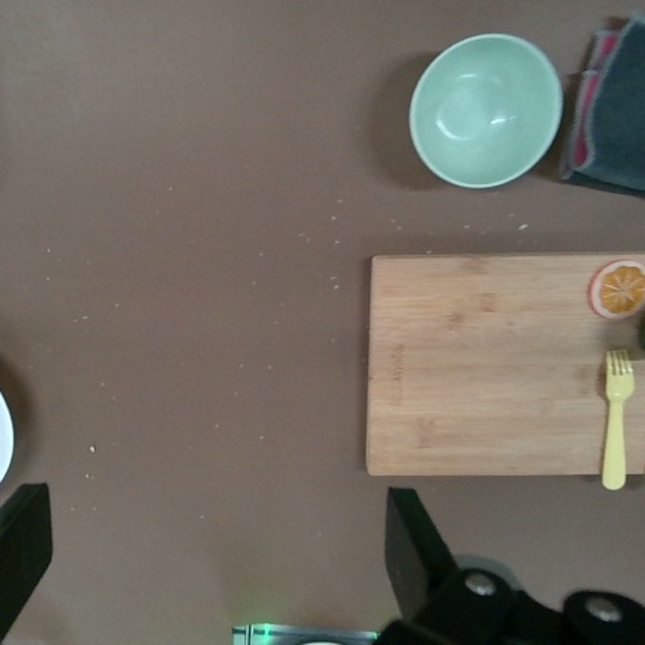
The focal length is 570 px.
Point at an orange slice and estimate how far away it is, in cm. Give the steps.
Pixel: (622, 284)
Edge pixels: (620, 261), (620, 318)
Size in pixels = 318 - 261 = 57 px
Physical size: about 5.6 cm
Depth = focal length * physical size / size in pixels = 570 * 5.6 / 57 = 56.0 cm
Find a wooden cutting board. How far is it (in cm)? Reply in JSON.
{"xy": [488, 346], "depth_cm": 55.7}
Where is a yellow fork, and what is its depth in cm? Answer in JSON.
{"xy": [619, 373], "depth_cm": 54.9}
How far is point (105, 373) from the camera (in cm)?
60.4
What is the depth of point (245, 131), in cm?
52.7
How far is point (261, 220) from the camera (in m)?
0.549
